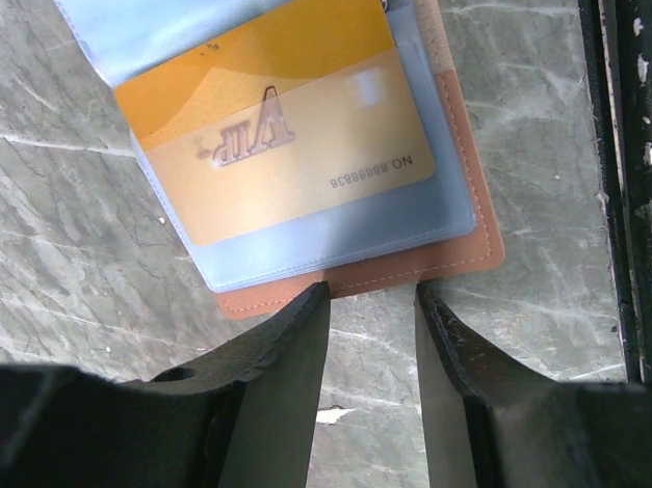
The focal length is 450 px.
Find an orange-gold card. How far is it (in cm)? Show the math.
Position in the image: (272, 116)
Opposite edges: (240, 26), (303, 215)
Span in the image = sqrt((303 - 240)**2 + (215 - 26)**2) = 199 px
True span ~ 5.4 cm
Depth = focal length * true span / span in the image = 450 * 5.4 / 199 = 12.2 cm
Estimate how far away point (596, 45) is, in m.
0.114
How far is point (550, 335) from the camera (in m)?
0.148
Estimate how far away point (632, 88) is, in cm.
11.6
